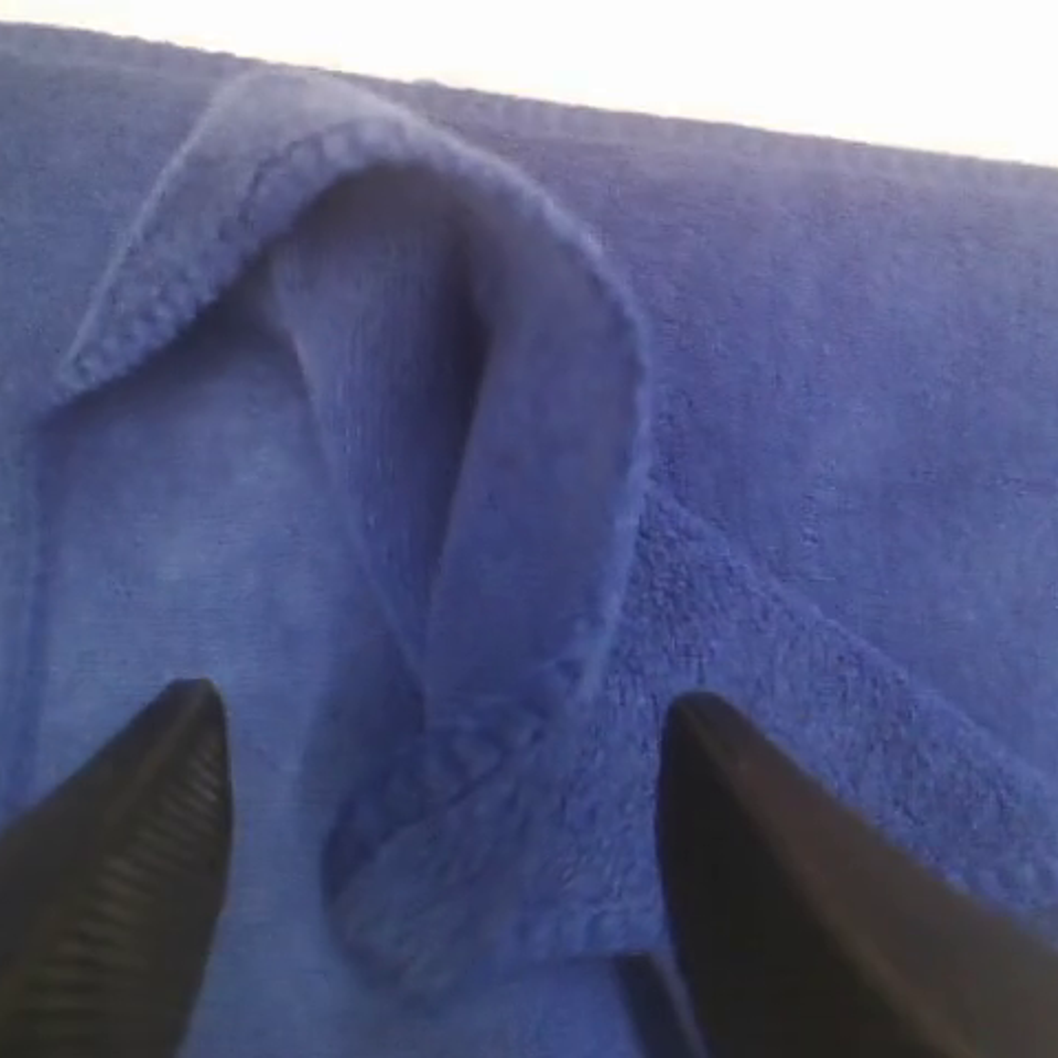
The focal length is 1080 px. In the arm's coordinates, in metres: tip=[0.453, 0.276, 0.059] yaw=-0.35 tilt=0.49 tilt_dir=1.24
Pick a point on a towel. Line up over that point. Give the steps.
Towel: at (463, 424)
Spot straight below the gripper: (437, 737)
Gap right in the image: about 0.003 m
Gap up in the image: about 0.048 m
Image right, in the arm's axes = (cos(yaw), sin(yaw)) = (cos(-0.35), sin(-0.35)) = (0.939, -0.343)
Image up, in the arm's axes = (-sin(yaw), cos(yaw)) = (0.343, 0.939)
Move = gap right * image right + gap up * image up = 0.003 * (0.939, -0.343) + 0.048 * (0.343, 0.939) = (0.019, 0.044) m
Target = tip + move = (0.453, 0.276) + (0.019, 0.044) = (0.472, 0.320) m
Distance to move = sqrt(0.019^2 + 0.044^2) = 0.048 m
Already lined up (within 0.02 m)? 0.048 >= 0.02, so no
